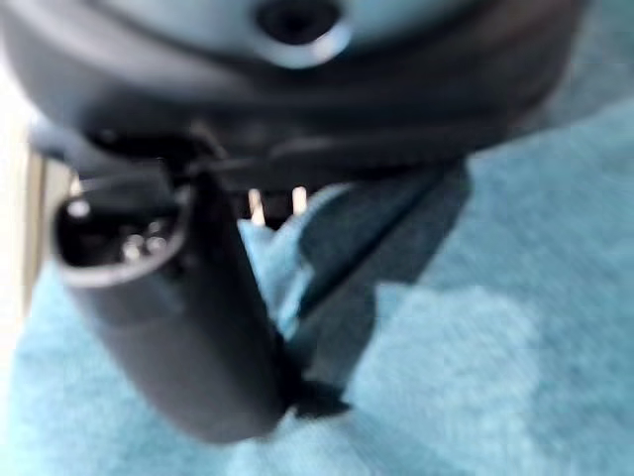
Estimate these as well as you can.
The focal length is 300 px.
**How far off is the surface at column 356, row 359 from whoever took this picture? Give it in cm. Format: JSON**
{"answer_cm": 8}

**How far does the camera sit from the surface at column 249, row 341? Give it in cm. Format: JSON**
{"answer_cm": 7}

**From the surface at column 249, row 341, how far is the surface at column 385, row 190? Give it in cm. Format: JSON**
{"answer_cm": 5}

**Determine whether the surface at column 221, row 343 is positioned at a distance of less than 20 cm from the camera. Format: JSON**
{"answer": true}

